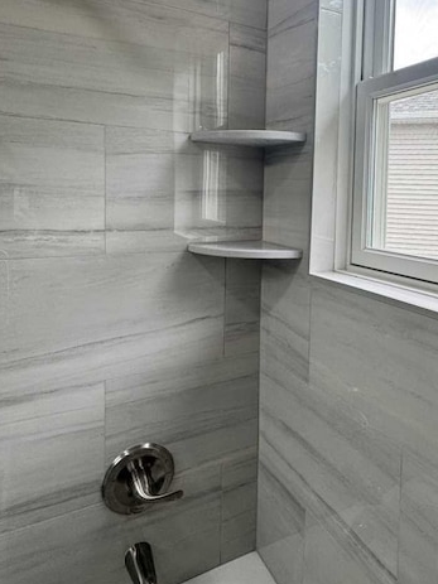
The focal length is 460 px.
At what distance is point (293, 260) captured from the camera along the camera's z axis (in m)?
1.22

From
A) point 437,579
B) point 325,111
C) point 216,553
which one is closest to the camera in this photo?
point 437,579

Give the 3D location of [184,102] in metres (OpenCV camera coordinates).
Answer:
(-0.09, -0.51, 1.19)

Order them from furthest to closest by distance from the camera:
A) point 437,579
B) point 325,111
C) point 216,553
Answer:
1. point 216,553
2. point 325,111
3. point 437,579

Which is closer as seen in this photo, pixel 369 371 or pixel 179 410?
pixel 369 371

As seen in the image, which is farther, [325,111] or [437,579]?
[325,111]

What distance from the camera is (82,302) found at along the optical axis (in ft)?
3.97

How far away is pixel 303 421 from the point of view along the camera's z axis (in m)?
1.24

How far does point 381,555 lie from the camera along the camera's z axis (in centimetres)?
100

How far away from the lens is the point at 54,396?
124cm

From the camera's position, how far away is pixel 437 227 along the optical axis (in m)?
0.92

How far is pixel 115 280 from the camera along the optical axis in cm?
122

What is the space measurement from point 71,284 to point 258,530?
961 mm

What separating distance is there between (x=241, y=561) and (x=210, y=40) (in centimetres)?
153

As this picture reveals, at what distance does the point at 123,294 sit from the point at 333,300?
0.54 meters

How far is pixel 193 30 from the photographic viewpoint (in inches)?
45.6

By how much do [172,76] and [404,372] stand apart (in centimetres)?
91

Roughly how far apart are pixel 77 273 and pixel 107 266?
0.23ft

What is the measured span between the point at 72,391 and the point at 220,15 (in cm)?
105

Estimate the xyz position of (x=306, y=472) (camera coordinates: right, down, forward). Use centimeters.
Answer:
(24, 45, 125)

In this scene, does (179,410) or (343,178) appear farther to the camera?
(179,410)

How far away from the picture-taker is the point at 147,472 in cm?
137

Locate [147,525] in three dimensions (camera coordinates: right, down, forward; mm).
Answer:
(-176, 611, 1399)
